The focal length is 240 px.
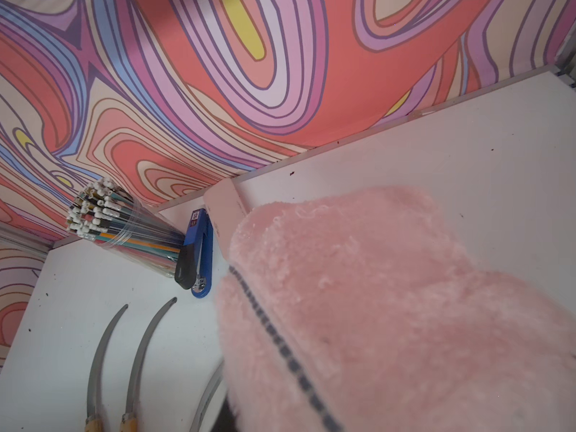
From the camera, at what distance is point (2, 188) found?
1.588ft

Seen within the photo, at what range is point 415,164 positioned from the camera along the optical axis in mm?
401

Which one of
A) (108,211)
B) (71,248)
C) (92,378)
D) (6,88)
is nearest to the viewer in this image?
(108,211)

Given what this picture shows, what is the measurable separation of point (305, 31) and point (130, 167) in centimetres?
41.2

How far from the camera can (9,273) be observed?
56.9 centimetres

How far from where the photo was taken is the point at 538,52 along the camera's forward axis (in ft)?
1.356

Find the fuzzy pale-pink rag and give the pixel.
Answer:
[404, 317]

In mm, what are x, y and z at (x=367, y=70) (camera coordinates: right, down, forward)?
(125, -217, 395)

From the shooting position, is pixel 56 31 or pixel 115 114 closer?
pixel 56 31

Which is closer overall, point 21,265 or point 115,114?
point 115,114

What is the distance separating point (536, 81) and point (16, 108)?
83.4 centimetres

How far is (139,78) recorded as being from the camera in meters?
0.357

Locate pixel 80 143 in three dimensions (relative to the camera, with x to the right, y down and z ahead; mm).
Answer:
(-394, -128, 429)

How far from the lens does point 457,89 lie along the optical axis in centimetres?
44.2

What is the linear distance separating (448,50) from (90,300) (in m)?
0.787

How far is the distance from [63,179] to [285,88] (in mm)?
502

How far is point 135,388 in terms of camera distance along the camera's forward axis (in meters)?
0.369

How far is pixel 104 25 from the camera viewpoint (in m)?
0.301
